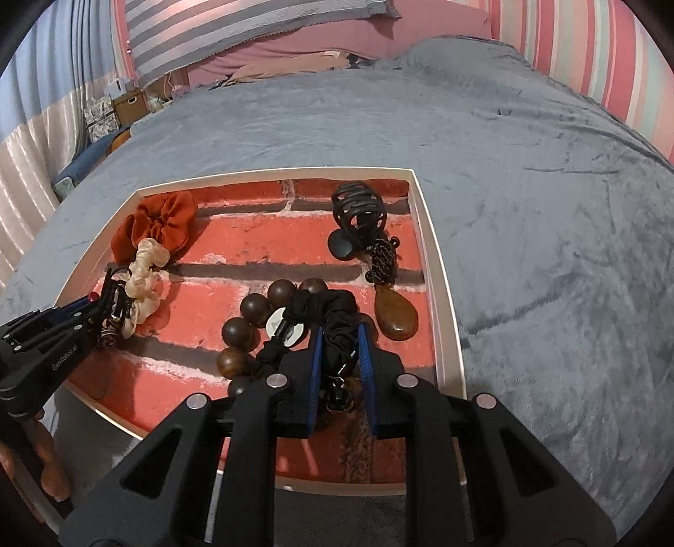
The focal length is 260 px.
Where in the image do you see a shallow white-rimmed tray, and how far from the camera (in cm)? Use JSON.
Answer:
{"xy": [438, 269], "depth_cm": 15.0}

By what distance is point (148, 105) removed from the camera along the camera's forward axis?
1302mm

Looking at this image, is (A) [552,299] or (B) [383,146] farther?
(B) [383,146]

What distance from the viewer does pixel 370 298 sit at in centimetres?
17.1

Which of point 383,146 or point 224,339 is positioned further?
point 383,146

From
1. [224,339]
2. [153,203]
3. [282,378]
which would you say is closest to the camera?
[282,378]

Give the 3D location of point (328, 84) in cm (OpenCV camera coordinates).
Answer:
(-2.8, -59.8, 69.6)

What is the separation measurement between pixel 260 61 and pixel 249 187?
150.6 centimetres

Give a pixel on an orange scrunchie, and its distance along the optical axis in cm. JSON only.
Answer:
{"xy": [160, 223], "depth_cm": 19.9}

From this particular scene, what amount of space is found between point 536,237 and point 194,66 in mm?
1922

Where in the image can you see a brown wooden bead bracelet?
[240,333]

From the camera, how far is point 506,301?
0.159 metres

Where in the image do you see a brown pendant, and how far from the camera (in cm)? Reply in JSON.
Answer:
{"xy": [396, 316], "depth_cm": 15.1}

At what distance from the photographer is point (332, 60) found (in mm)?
1078

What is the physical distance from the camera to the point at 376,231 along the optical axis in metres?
0.177

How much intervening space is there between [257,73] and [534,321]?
1470 mm

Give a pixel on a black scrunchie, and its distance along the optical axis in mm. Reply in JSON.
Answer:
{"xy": [337, 312], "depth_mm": 132}

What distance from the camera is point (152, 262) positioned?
161 mm

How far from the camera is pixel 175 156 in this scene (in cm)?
39.3

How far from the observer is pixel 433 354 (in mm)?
141

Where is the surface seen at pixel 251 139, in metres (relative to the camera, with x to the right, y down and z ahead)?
(-0.142, -0.214, 0.382)

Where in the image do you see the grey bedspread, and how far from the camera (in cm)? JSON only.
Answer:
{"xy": [548, 211], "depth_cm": 21.6}

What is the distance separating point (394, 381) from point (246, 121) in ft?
1.864
